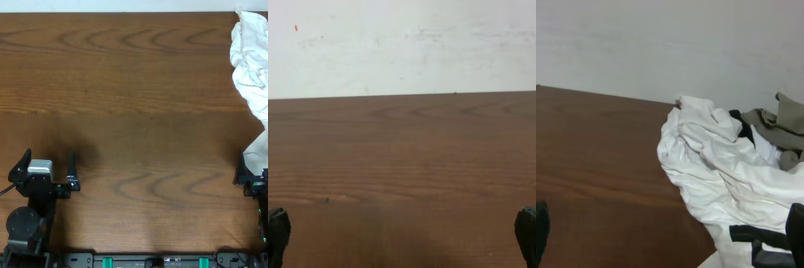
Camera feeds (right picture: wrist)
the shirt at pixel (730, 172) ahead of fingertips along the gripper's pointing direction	22 cm.
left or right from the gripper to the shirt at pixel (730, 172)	Right.
